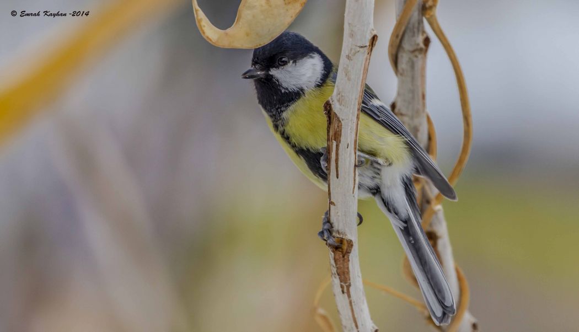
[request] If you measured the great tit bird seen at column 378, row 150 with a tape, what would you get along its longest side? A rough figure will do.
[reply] 5 inches
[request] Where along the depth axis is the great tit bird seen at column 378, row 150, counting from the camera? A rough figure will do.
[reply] 11 inches
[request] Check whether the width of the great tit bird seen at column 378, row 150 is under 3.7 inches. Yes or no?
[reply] yes
